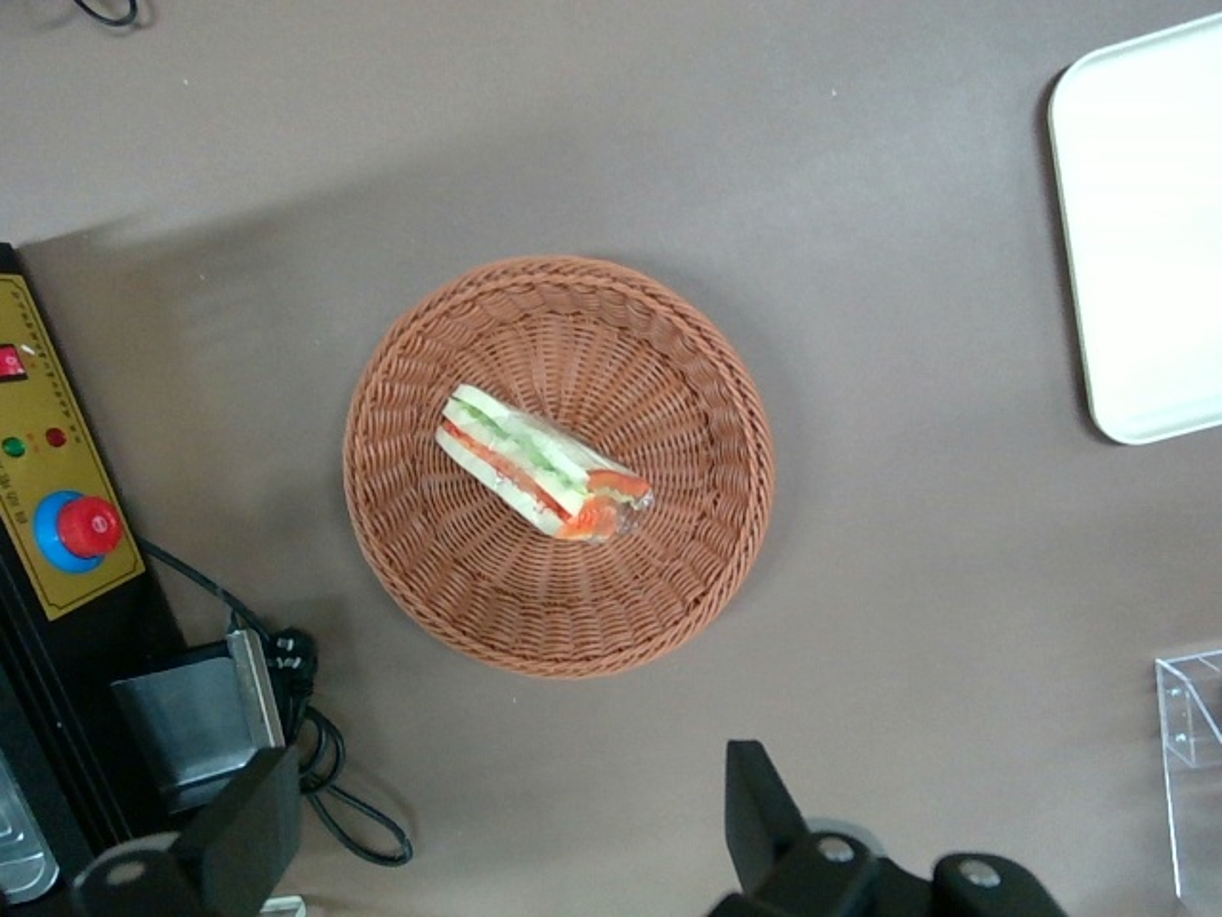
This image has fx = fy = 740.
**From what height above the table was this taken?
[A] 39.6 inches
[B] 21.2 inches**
B

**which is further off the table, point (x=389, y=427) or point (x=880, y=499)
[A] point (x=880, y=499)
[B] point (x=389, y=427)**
B

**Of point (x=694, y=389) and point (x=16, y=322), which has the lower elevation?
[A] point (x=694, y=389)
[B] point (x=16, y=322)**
A

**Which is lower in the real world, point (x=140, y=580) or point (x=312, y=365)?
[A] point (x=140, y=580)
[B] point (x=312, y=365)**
B

